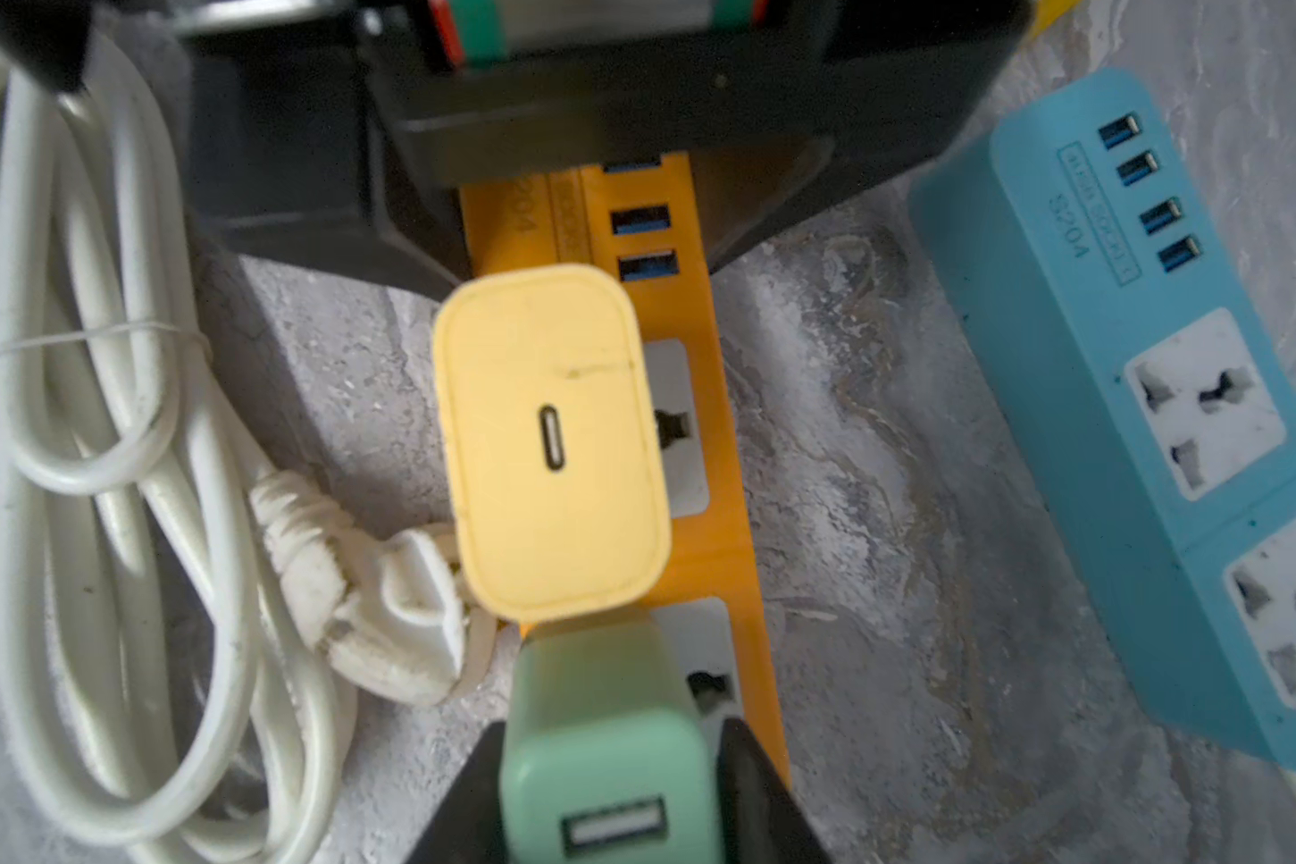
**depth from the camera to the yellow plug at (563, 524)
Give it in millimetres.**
77 mm.

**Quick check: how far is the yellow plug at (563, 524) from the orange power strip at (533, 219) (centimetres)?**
6.7 cm.

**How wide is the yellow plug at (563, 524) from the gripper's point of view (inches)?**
1.1 in.

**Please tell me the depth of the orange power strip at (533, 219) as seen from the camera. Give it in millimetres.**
121 mm.

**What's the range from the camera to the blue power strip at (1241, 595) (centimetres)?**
14.2 cm.

